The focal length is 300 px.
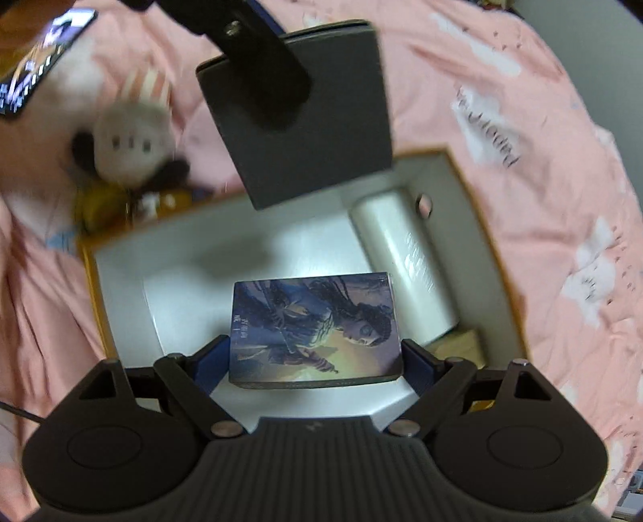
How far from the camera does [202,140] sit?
0.265 meters

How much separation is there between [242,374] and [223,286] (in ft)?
0.525

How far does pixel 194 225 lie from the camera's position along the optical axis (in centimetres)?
20.9

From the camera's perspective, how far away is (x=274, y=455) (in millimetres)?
46

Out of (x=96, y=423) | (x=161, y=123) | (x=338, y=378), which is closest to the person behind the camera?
(x=96, y=423)

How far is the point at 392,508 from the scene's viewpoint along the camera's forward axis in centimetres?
3.4

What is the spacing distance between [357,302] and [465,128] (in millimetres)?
374

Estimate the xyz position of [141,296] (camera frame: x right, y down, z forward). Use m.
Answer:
(-0.157, 0.026, 0.243)

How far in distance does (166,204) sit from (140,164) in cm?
4.3

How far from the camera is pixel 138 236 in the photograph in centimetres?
18.2

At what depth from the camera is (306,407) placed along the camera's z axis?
0.843ft

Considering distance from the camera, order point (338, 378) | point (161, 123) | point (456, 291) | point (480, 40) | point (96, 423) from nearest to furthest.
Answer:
point (96, 423)
point (338, 378)
point (161, 123)
point (456, 291)
point (480, 40)

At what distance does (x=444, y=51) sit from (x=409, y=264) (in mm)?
388

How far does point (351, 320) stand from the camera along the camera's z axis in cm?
12.8

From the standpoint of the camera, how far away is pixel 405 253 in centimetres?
27.8

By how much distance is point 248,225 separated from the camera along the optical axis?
25.2 centimetres

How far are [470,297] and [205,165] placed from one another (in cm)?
28.3

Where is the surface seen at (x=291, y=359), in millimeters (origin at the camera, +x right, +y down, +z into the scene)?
(-9, 38, 120)

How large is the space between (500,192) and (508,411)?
358 millimetres

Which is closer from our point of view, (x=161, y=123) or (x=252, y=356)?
(x=252, y=356)

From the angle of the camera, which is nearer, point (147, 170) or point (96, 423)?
point (96, 423)

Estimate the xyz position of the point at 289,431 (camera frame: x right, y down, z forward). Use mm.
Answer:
(-4, 33, 54)

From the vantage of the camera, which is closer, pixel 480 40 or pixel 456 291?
pixel 456 291
